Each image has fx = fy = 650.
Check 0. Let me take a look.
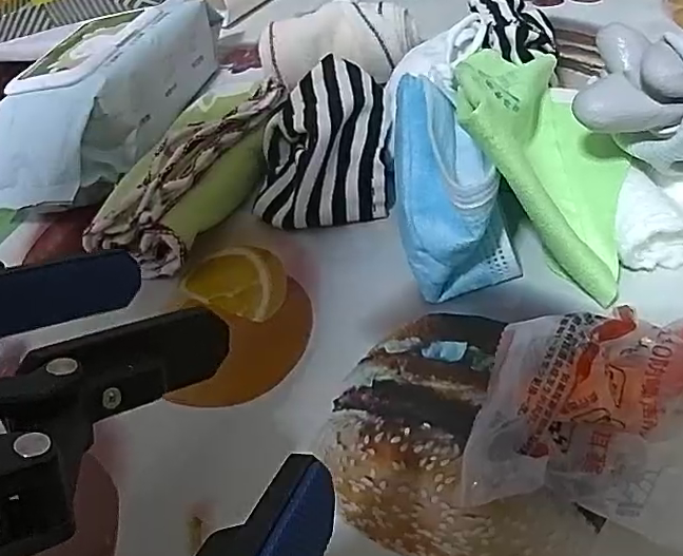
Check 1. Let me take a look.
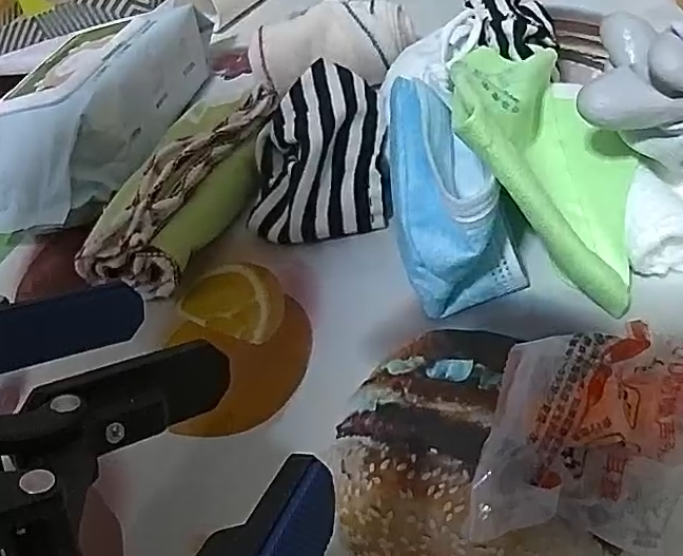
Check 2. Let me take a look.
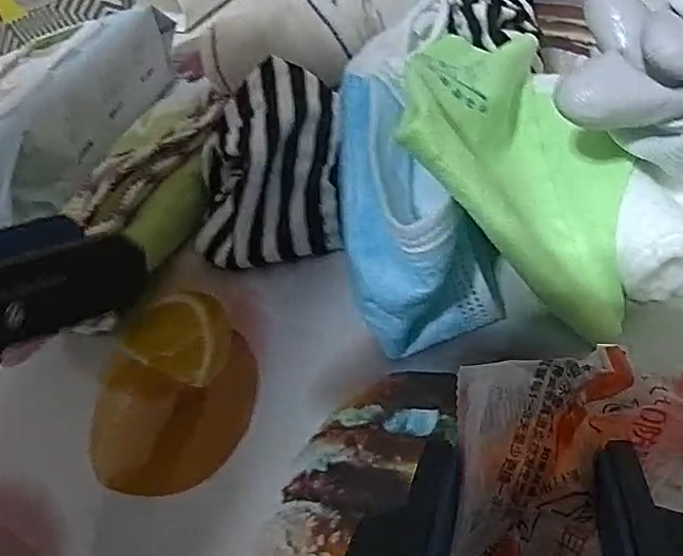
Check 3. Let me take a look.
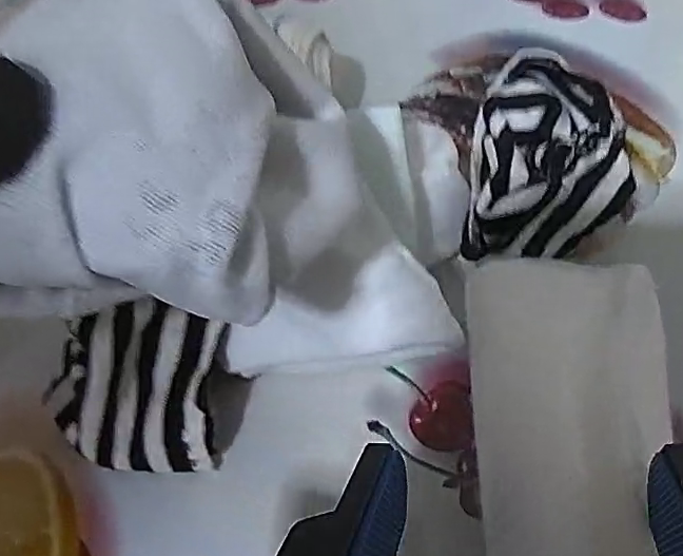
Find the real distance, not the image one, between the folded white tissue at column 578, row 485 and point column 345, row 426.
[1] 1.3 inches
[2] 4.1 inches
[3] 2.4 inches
3
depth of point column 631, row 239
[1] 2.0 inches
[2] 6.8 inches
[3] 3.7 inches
2
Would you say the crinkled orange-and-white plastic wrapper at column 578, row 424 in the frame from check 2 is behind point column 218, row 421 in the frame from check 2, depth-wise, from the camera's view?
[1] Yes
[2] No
2
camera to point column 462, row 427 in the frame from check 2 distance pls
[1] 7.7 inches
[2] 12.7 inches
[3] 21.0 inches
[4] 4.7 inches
4
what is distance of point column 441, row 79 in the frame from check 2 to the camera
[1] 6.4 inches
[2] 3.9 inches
1
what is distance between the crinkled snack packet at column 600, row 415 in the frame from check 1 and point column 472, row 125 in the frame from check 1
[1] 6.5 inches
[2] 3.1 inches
2
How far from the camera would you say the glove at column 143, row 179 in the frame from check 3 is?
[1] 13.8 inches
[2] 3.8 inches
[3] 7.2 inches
2
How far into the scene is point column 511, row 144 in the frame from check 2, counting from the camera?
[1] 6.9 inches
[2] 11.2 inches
1
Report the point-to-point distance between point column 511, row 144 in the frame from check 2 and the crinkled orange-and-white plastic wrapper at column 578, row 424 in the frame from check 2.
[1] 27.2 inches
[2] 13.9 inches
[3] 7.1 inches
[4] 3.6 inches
4
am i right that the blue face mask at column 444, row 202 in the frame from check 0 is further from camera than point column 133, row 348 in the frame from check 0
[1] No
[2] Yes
2
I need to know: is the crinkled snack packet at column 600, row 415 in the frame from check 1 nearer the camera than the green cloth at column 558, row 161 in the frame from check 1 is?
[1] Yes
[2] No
1
